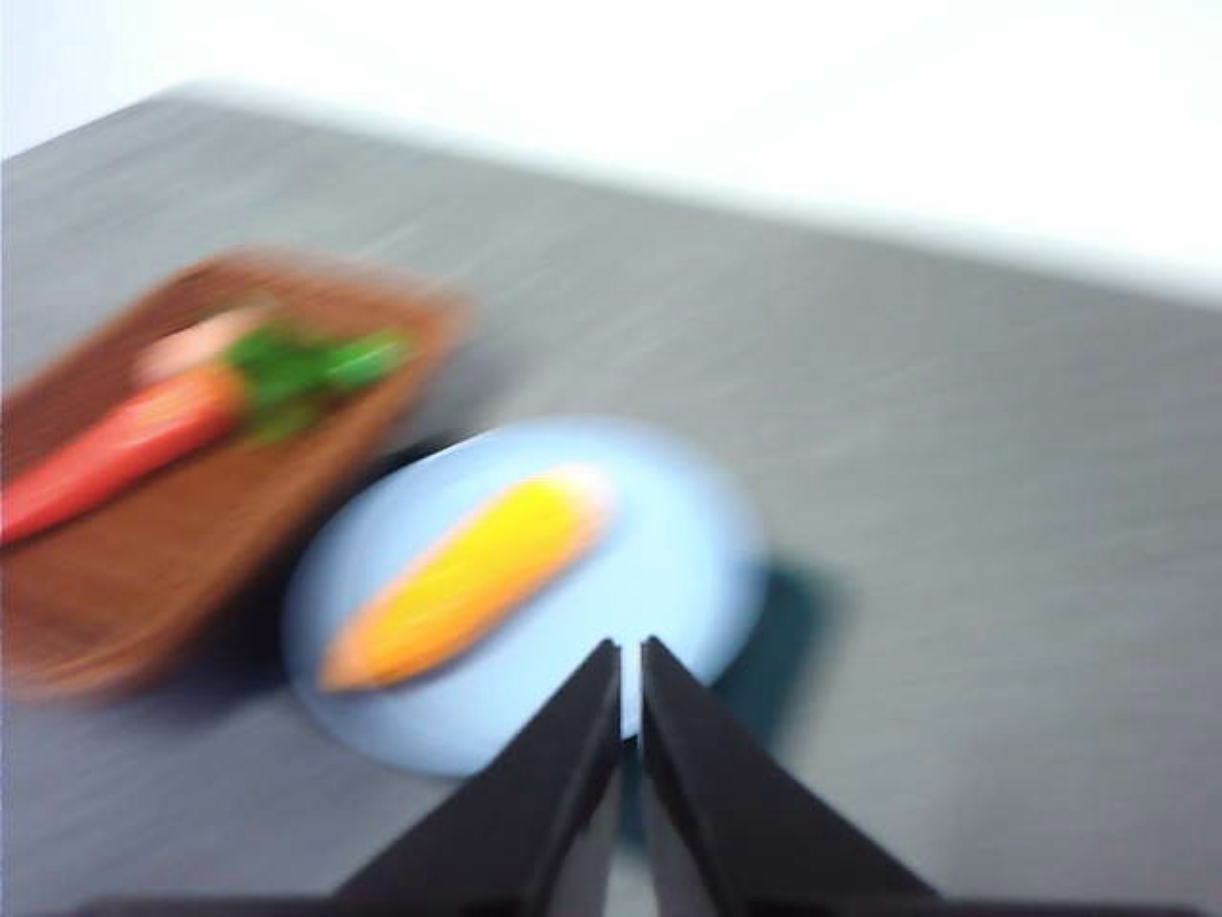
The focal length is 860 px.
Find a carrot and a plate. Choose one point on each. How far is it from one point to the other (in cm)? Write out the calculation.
Carrot: pixel (115, 449), depth ≈ 44.8 cm
Plate: pixel (678, 575), depth ≈ 42.9 cm
Offset across the image ≈ 29.7 cm
Depth offset = 44.8 - 42.9 = 1.9 cm
Total distance = √(offset across the image² + depth offset²) = √(29.7² + 1.9²) = 29.8 cm
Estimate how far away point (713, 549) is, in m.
0.424
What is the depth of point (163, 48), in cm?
93.0
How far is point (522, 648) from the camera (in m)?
0.403
